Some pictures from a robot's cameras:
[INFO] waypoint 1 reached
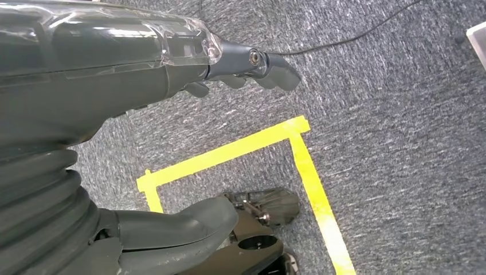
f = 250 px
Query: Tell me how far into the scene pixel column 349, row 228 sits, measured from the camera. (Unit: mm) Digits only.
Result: 704
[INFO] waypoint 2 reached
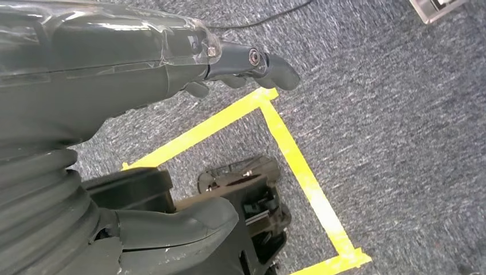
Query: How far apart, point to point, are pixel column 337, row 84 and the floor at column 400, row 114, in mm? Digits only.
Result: 204
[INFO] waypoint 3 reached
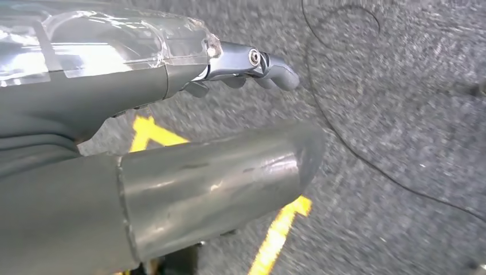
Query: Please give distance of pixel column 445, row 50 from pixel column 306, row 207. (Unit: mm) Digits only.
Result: 597
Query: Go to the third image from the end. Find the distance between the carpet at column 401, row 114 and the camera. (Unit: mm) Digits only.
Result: 679
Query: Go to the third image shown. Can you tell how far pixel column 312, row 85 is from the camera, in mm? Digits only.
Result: 749
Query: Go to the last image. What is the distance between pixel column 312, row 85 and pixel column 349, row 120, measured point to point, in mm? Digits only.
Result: 151
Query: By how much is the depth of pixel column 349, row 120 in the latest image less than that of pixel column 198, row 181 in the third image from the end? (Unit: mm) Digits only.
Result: 117
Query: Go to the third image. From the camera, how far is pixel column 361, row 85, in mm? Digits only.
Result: 721
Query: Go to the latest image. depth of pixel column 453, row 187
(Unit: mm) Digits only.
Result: 680
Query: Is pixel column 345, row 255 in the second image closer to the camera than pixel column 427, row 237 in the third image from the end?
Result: no
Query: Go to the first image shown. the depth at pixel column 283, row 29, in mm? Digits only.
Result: 769
